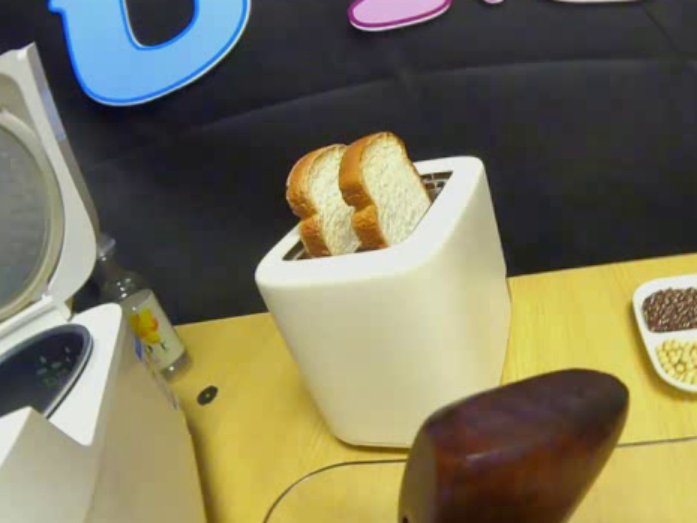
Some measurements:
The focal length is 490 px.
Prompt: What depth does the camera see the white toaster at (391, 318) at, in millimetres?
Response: 256 mm

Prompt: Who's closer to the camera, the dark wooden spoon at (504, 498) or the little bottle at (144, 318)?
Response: the dark wooden spoon

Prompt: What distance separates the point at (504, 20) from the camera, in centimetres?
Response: 45.6 cm

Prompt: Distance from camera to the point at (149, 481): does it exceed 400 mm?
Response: no

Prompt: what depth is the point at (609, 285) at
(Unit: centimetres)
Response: 42.0 cm

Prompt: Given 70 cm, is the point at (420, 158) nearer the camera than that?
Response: yes

